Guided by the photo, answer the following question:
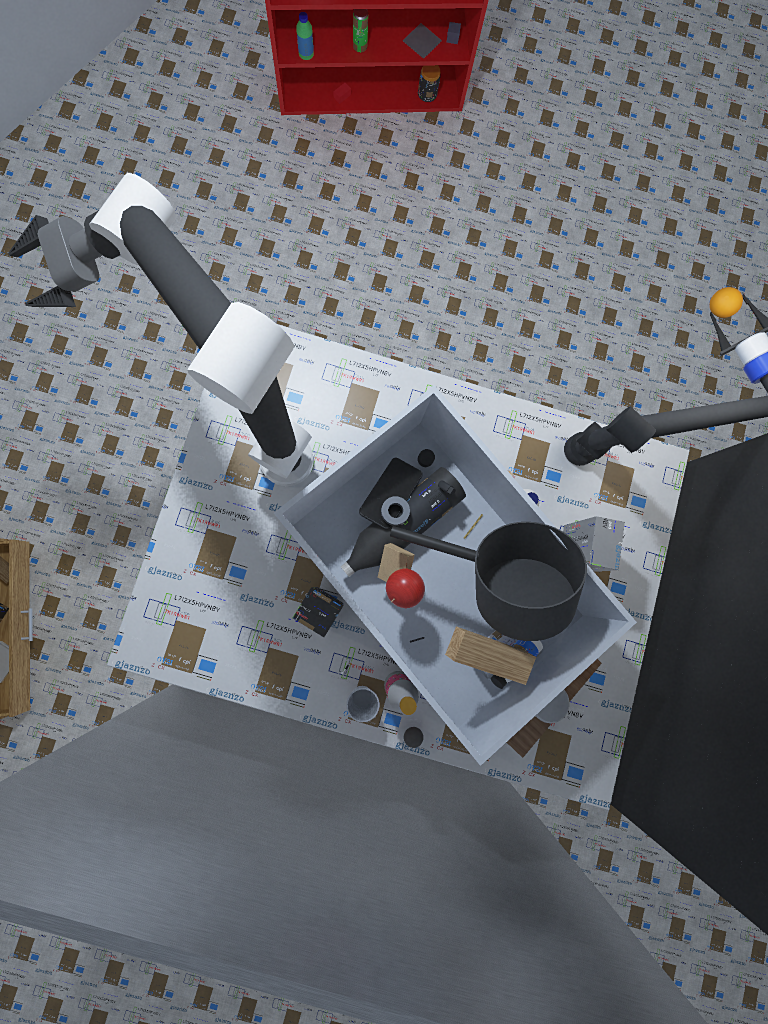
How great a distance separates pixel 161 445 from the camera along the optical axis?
215.9cm

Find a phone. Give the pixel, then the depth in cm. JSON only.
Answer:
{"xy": [389, 487], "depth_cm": 125.8}

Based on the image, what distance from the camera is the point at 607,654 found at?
132.0 centimetres

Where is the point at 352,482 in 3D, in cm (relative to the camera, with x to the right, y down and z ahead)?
(-7.2, -6.7, 133.0)

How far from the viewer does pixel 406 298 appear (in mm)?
2290

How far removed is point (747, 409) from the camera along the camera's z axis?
3.738ft

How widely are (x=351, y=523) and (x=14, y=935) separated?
74.53 inches

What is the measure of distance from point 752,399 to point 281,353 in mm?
971

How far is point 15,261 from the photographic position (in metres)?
2.21

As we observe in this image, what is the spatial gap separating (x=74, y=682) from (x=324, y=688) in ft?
4.07

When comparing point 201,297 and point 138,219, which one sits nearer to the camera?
point 201,297

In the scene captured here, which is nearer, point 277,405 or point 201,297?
point 201,297

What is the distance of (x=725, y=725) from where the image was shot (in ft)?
3.56

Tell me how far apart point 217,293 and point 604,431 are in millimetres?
763

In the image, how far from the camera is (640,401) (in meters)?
2.30

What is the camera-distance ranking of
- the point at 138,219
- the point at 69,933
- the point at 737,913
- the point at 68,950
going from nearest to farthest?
the point at 69,933
the point at 138,219
the point at 68,950
the point at 737,913

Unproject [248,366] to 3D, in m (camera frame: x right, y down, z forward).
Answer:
(-0.159, -0.171, 0.684)

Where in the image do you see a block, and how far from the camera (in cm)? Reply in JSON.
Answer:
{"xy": [490, 655], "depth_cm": 108.9}

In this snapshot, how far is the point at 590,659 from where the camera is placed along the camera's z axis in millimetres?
1097
